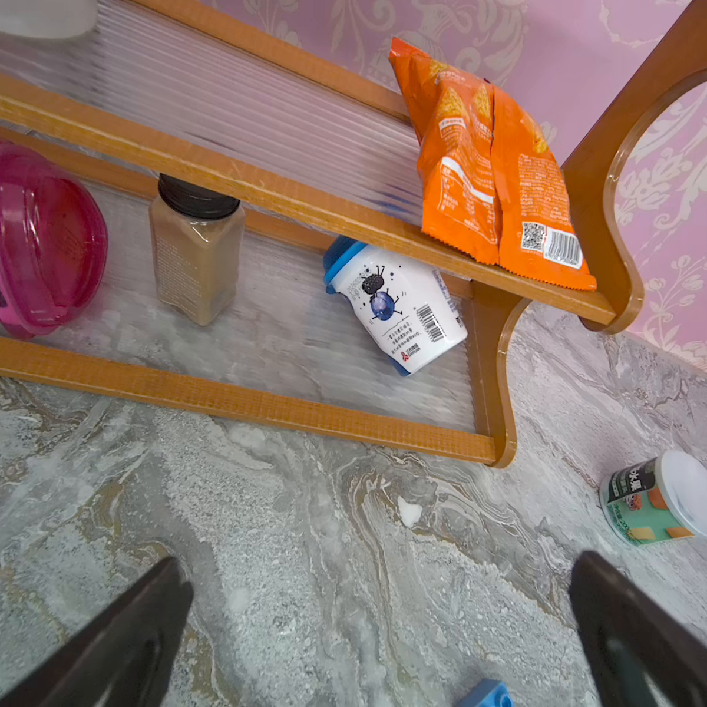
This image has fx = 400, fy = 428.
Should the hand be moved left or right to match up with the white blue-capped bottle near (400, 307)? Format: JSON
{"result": "right"}

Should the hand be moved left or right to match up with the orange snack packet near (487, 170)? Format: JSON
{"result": "right"}

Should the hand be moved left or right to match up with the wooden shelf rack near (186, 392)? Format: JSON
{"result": "left"}

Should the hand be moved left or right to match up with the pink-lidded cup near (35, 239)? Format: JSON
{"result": "left"}

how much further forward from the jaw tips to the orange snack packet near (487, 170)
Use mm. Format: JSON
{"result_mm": 185}

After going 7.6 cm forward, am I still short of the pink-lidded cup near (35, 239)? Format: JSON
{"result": true}

